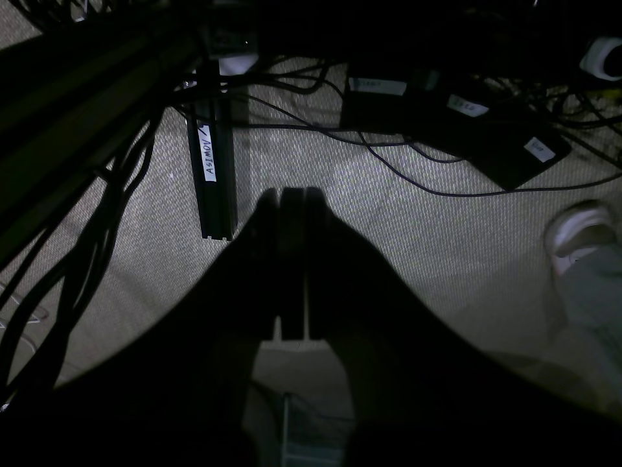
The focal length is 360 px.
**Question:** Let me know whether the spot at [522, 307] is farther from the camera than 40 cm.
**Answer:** yep

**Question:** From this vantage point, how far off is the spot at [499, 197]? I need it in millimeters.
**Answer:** 656 mm

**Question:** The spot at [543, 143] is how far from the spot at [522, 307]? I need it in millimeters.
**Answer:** 443 mm

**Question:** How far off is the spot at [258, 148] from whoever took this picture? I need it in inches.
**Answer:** 24.7 in

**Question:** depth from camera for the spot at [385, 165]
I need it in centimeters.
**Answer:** 63.3 cm

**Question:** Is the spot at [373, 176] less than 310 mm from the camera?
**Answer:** nope

